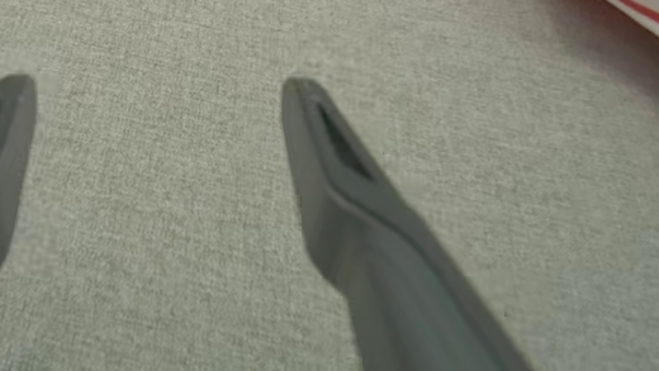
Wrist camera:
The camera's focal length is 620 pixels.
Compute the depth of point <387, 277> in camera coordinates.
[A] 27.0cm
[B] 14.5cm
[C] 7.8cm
[C]
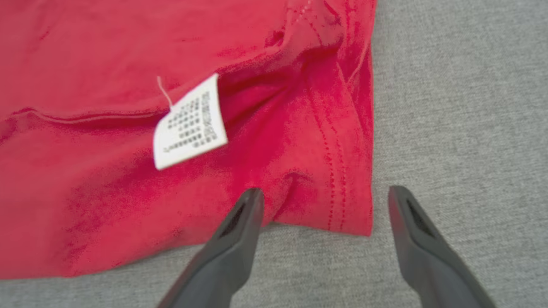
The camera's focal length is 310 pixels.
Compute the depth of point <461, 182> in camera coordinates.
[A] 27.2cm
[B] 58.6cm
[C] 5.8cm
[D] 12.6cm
[D]
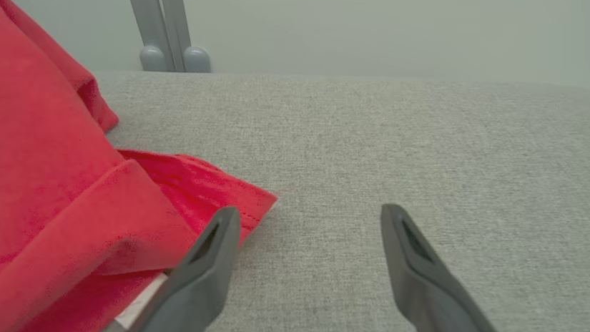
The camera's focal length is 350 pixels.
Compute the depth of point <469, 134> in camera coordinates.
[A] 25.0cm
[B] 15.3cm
[A]
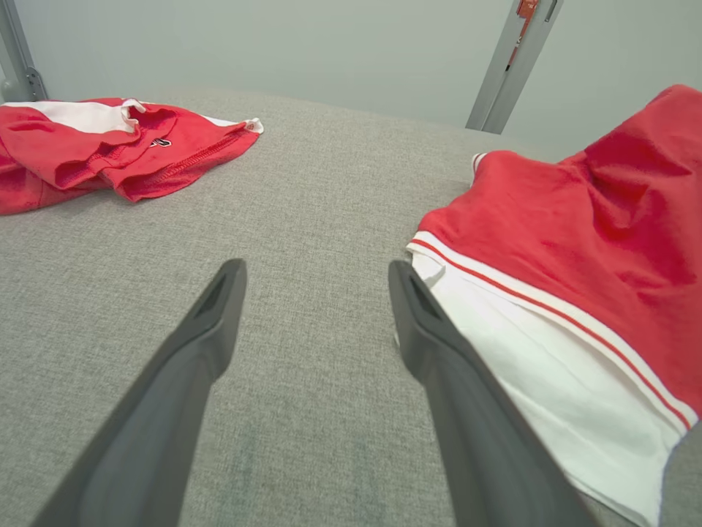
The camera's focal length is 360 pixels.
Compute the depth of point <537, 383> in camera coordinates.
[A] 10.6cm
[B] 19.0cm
[B]
